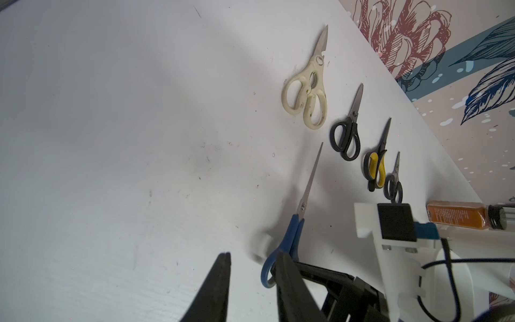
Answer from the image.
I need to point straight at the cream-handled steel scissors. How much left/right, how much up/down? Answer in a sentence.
That's 8.3 cm right and 3.8 cm up.
